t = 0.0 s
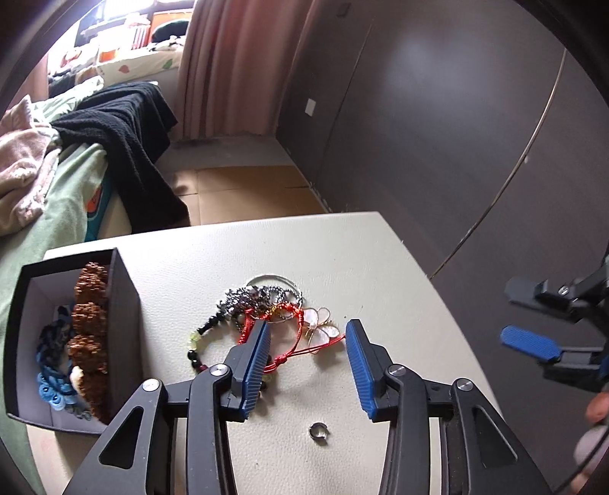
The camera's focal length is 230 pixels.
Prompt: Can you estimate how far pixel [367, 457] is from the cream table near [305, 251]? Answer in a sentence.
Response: Going straight from the cream table near [305, 251] to pixel [367, 457] covers 190 mm.

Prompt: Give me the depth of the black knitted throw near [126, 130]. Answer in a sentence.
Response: The range from the camera to the black knitted throw near [126, 130] is 391 mm.

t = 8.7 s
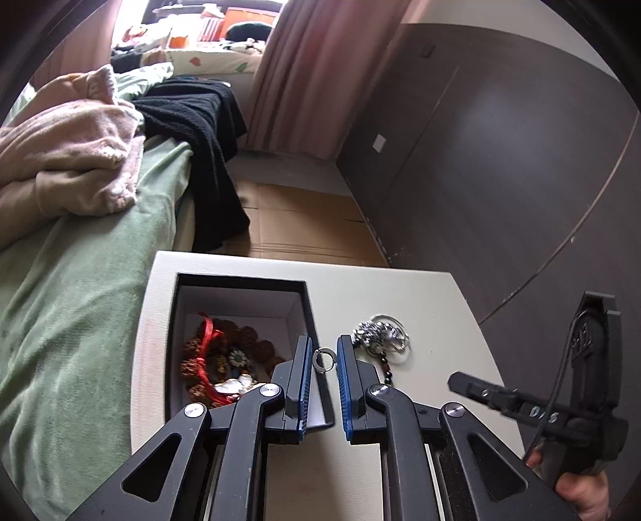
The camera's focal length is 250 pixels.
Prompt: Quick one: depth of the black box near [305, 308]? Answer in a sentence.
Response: Looking through the camera, the black box near [305, 308] is about 183 mm away.

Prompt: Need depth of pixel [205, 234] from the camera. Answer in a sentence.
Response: In camera coordinates, pixel [205, 234] has a depth of 696 mm.

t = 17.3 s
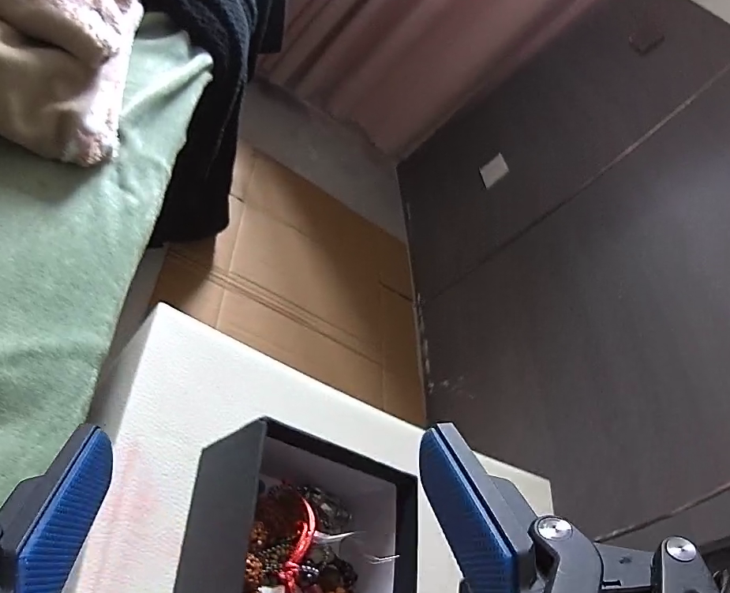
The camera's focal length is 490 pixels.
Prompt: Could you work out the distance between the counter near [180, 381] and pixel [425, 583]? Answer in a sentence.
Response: The 3D distance between the counter near [180, 381] and pixel [425, 583] comes to 214 mm.

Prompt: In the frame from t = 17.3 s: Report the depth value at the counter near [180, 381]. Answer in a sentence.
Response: Relative to the camera, the counter near [180, 381] sits at a depth of 239 mm.

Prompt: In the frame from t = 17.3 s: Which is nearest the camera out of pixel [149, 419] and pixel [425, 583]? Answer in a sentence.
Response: Of the two, pixel [149, 419] and pixel [425, 583], the one nearest the camera is pixel [149, 419].

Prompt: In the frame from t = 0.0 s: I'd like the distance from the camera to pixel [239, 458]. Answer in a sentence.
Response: In camera coordinates, pixel [239, 458] has a depth of 104 mm.

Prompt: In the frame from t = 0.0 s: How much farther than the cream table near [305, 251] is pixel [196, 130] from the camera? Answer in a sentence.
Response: The offset in depth of pixel [196, 130] relative to the cream table near [305, 251] is 890 mm.

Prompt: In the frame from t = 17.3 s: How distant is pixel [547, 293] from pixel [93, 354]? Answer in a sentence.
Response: A straight line from pixel [93, 354] to pixel [547, 293] would be 955 mm long.

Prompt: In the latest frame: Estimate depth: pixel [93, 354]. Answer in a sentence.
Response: Measured from the camera, pixel [93, 354] is 221 mm away.

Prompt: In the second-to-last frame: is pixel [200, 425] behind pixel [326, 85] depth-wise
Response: No.

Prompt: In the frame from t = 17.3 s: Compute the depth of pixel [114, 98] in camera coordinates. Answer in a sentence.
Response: From where the picture was taken, pixel [114, 98] is about 294 mm away.

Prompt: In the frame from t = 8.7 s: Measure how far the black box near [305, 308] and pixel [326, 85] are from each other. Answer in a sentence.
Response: Measured point to point, the black box near [305, 308] and pixel [326, 85] are 1425 mm apart.

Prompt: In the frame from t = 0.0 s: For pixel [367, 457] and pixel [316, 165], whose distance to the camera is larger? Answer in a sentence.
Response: Between pixel [367, 457] and pixel [316, 165], the object deeper in the scene is pixel [316, 165].

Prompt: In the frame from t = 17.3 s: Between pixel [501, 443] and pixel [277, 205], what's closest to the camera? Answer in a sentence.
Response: Of pixel [277, 205] and pixel [501, 443], the one nearer the lens is pixel [501, 443].

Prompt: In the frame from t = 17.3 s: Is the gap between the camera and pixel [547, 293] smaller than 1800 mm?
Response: Yes.

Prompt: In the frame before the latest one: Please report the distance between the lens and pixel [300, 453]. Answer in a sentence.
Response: The camera depth at pixel [300, 453] is 157 mm.

